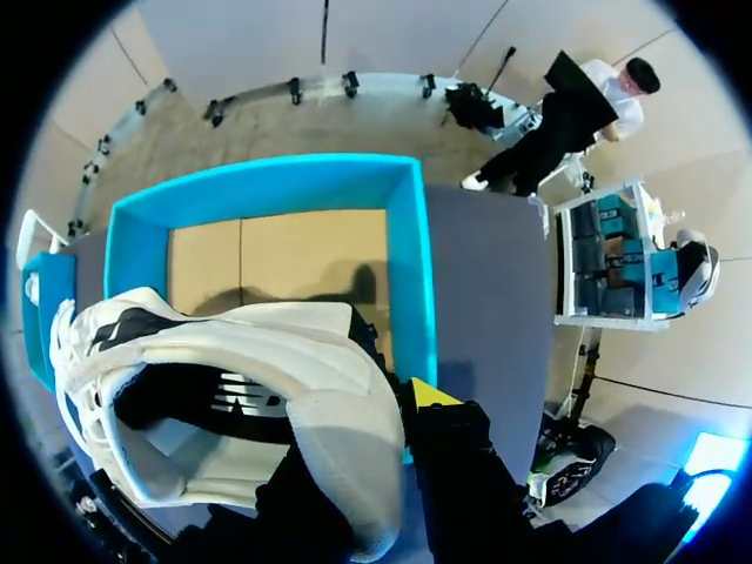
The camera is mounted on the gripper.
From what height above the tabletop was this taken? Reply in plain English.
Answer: It's 34.4 cm up.
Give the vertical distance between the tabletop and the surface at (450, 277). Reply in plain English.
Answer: It's 0.0 cm up.
